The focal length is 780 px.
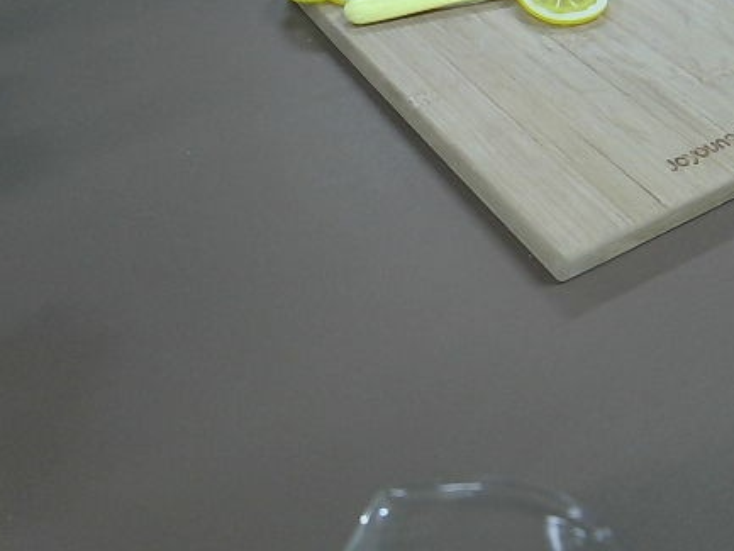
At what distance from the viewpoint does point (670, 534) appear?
0.29m

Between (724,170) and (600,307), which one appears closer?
(600,307)

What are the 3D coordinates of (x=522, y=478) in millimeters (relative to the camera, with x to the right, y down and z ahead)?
(60, 79, 306)

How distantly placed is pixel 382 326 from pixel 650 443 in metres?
0.12

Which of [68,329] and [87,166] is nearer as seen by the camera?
[68,329]

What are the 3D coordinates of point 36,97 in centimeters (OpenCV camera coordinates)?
(-21.0, -11.4, 50.5)

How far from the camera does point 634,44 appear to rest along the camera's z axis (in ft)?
1.52

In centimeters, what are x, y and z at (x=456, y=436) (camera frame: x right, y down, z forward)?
(3.7, 6.5, 32.1)

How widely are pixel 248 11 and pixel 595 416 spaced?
387 mm

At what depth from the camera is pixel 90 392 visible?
1.149ft

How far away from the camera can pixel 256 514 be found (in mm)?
307

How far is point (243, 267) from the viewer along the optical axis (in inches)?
15.46

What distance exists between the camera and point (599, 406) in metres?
0.32

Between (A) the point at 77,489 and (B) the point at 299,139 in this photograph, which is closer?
(A) the point at 77,489

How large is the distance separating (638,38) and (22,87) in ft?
1.29

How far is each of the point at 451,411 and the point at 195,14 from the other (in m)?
0.37

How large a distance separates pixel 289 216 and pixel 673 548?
0.782ft

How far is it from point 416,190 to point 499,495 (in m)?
0.18

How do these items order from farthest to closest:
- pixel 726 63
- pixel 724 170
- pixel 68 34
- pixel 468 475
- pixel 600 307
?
pixel 68 34, pixel 726 63, pixel 724 170, pixel 600 307, pixel 468 475

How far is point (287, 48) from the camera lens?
522 millimetres

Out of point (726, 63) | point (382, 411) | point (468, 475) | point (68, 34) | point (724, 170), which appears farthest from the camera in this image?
point (68, 34)

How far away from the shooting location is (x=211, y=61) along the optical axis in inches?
20.38

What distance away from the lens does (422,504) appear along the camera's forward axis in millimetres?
301
